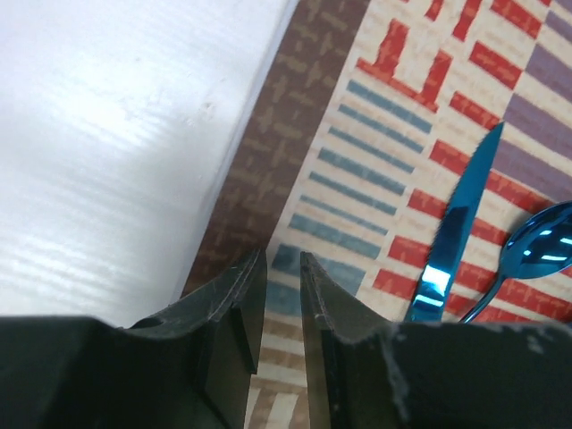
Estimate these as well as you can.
- distance camera the spot at pixel 132,306
No need to be exact. Reply in plain English.
- I'd say 145 mm.
- How far into the scene is the spot at pixel 237,408, counting from the camera? No need to be exact. Reply in plain English.
- Roughly 100 mm from the viewpoint.
- distance the spot at pixel 520,198 and the spot at pixel 401,133
No need to be exact. Reply in plain English.
- Estimated: 83 mm.
- How far back from the lens is the spot at pixel 304,130? No need to be exact. Reply in plain English.
- Its depth is about 150 mm.
- How far is the spot at pixel 520,198 from where the picture was taken? No need to be exact. Reply in plain English.
- 185 mm from the camera.
- Depth reading at the spot at pixel 232,172? No need to be exact. Reply in plain English.
- About 146 mm.
- distance camera the spot at pixel 134,304
No need to be exact. Reply in plain English.
- Somewhere near 145 mm.
